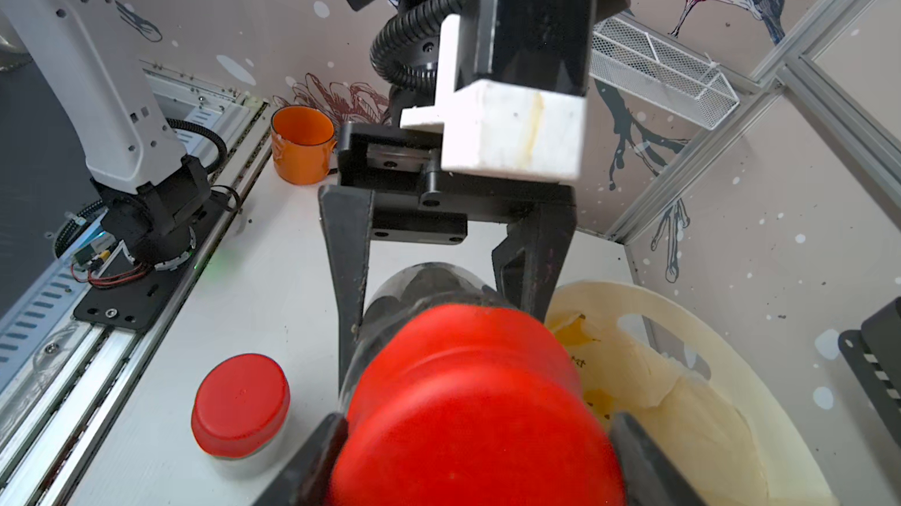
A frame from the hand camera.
1. Would lining up on the red lid at [239, 409] mean heading right?
nope
2. What distance along the pointing axis separates the jaws from the red lid at [239, 409]?
147 mm
